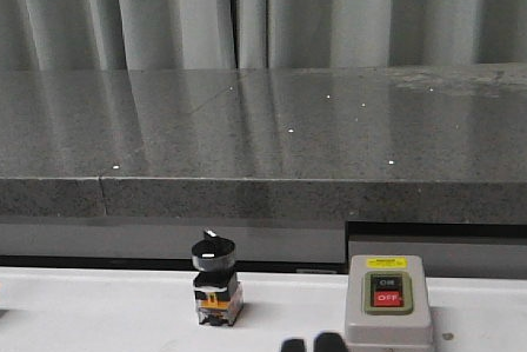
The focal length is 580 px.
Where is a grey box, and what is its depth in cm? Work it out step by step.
Pixel: (389, 320)
Opposite edges: (345, 320), (432, 320)
Apparent size = 432 − 345 = 87 px
Real size ≈ 5.6 cm
Depth = focal length × real size / apparent size = 580 × 5.6 / 87 = 37.3 cm
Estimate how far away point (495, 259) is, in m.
0.519
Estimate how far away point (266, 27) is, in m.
1.073
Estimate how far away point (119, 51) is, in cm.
113.9
